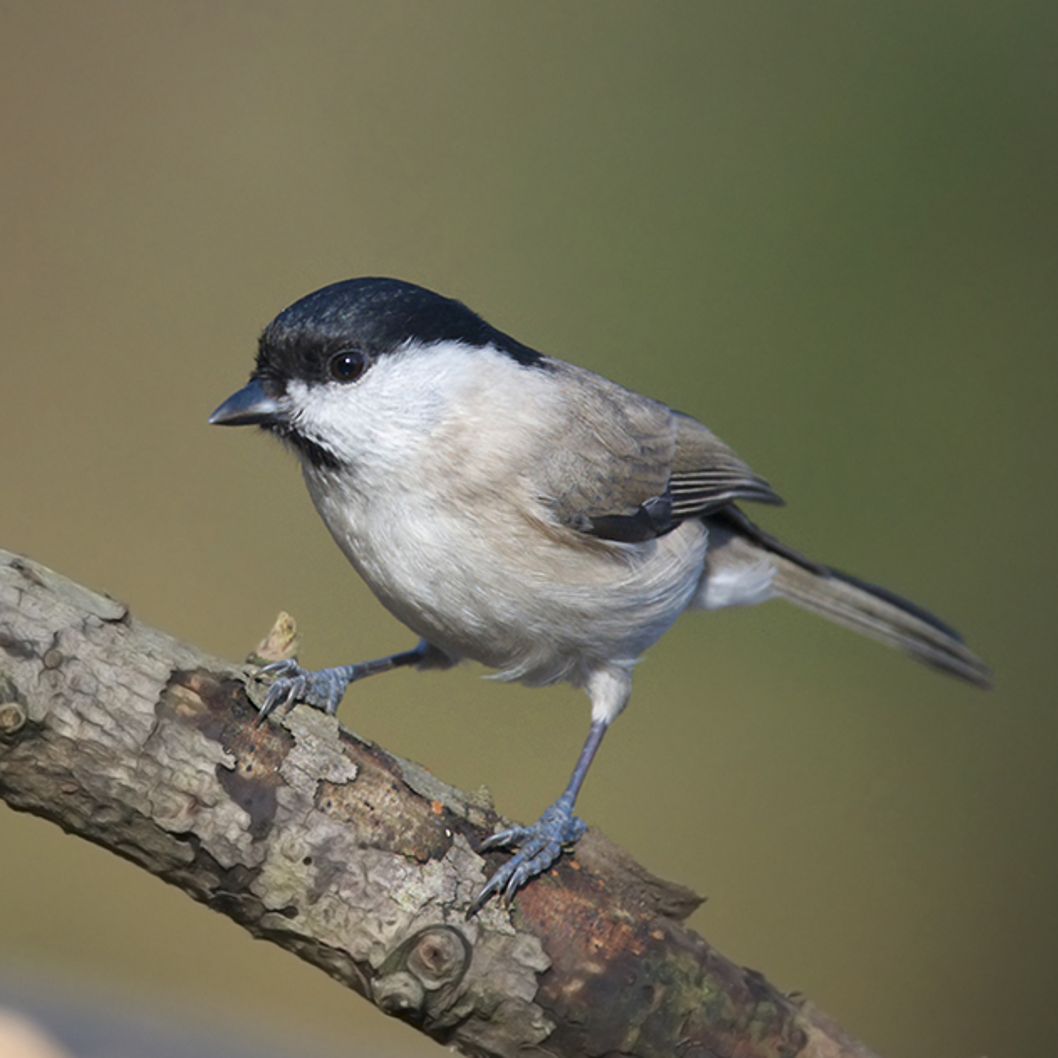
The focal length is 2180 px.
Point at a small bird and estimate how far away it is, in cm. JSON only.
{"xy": [523, 517], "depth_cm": 27.5}
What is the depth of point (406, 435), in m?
0.271
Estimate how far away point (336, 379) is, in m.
0.271
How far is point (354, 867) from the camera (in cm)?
23.4
